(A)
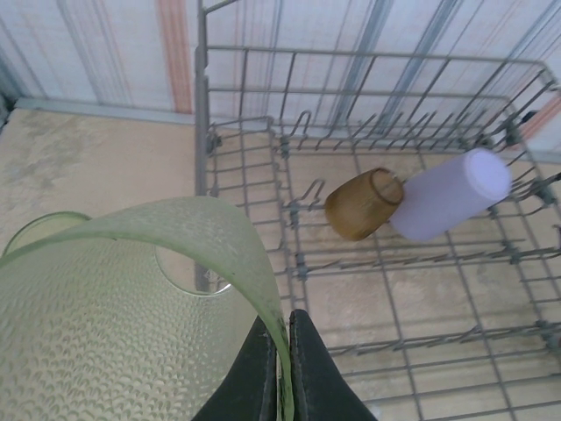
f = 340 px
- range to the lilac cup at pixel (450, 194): 372 mm
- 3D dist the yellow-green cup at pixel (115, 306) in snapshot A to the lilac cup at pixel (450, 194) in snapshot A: 352 mm
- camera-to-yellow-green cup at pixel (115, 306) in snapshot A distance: 132 mm
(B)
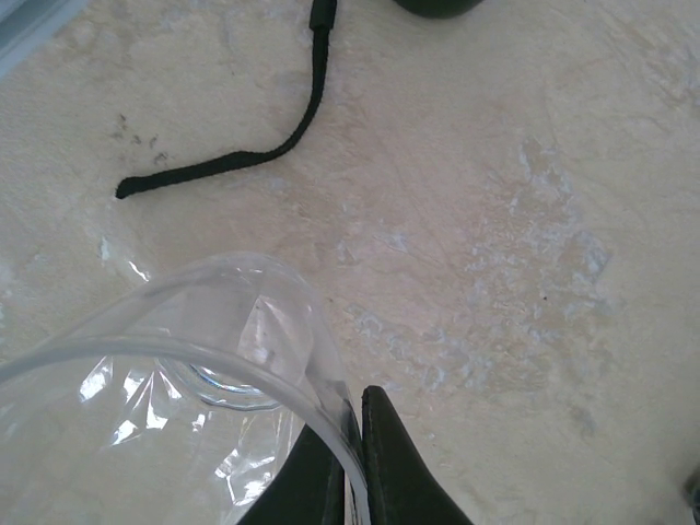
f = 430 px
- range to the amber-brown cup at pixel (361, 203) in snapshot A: 390 mm
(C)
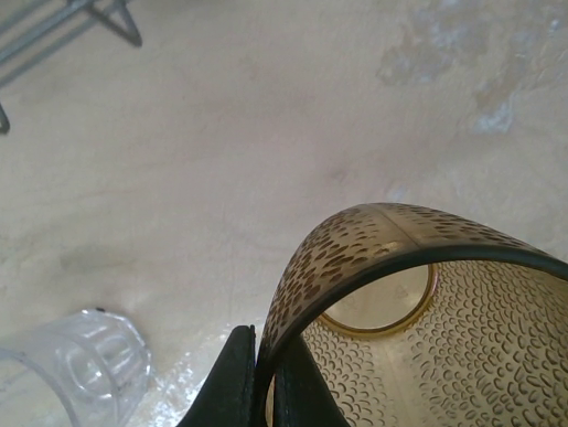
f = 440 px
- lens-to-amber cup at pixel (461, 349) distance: 133 mm
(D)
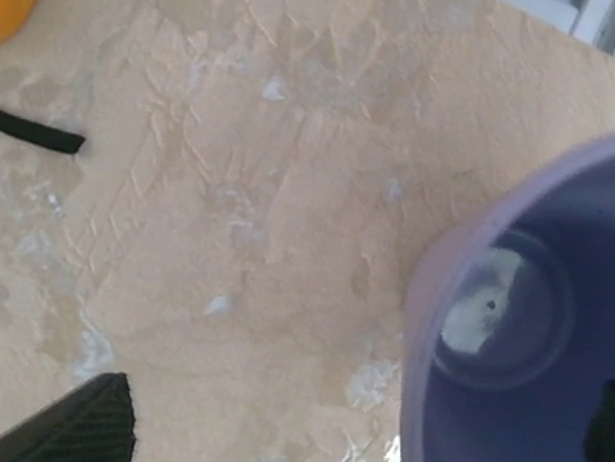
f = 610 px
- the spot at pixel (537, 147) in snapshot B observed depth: 189 mm
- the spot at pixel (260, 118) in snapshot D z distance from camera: 211 mm
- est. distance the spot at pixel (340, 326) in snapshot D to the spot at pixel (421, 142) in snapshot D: 69 mm
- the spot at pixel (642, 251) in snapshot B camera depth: 201 mm
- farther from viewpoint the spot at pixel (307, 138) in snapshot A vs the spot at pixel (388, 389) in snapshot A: the spot at pixel (307, 138) in snapshot A
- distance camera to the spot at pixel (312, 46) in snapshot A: 482 mm
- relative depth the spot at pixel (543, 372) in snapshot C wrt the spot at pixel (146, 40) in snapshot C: -137 mm
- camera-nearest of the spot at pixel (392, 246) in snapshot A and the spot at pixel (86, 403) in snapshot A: the spot at pixel (86, 403) in snapshot A
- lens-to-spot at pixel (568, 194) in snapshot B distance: 193 mm
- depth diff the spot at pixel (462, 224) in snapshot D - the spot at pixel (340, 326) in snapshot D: -44 mm
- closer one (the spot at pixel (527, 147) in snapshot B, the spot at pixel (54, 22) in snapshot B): the spot at pixel (54, 22) in snapshot B
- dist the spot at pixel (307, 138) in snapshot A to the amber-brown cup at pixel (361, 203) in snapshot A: 212 mm
